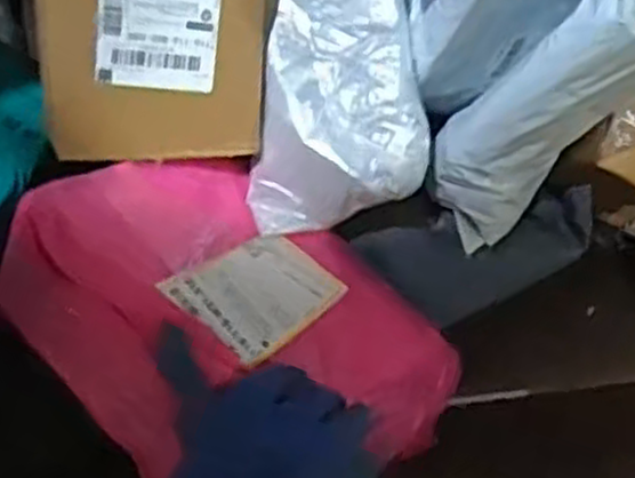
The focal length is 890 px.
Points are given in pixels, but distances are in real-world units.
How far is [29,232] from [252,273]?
0.144 meters

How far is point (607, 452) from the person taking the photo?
0.648 metres

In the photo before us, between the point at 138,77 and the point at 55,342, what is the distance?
181 mm

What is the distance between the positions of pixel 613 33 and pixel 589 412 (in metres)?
0.341

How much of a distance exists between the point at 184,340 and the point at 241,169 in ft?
0.592

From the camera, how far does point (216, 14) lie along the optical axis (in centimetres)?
59.4

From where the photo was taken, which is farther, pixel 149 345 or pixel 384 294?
pixel 384 294

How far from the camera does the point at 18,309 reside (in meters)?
0.604

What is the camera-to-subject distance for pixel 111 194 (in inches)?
23.20

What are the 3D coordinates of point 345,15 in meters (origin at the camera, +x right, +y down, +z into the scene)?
(0.020, -0.153, 0.611)

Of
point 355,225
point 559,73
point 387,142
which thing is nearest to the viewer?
point 559,73

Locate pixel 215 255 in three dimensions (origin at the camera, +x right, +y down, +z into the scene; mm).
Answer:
(-69, 11, 608)

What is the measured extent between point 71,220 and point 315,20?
21.3 centimetres

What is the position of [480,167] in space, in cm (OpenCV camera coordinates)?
(10.5, -4.6, 56.4)

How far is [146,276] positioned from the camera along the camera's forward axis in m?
0.557

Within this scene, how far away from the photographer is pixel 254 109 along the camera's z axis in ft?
2.058

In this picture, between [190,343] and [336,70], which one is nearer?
[190,343]

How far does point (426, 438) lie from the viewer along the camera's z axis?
631 millimetres

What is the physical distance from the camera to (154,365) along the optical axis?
538mm

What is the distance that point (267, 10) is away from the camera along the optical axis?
2.037 feet

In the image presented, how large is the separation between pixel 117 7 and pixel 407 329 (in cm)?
28.7

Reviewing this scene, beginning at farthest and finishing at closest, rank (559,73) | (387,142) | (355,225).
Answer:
(355,225) → (387,142) → (559,73)

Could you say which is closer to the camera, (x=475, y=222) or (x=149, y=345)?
(x=149, y=345)
